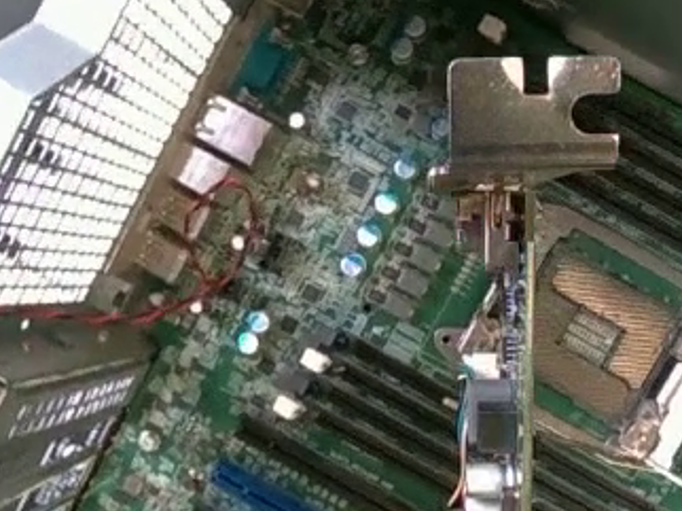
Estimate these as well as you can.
camera distance: pixel (267, 234) less than pixel (39, 285)?
[A] Yes
[B] No

B

which is nearer, pixel (58, 43) or pixel (452, 255)
[A] pixel (452, 255)
[B] pixel (58, 43)

B

Distance, pixel (39, 285) to pixel (452, 255)?
[A] 14 centimeters
[B] 7 centimeters

A

Please tell me the depth of pixel (672, 92) as seen from the camera.
[A] 30 centimeters
[B] 54 centimeters
[C] 96 centimeters

A

Where along the depth axis is pixel (198, 501), counting from the camera?
[A] 33 centimeters
[B] 17 centimeters

A

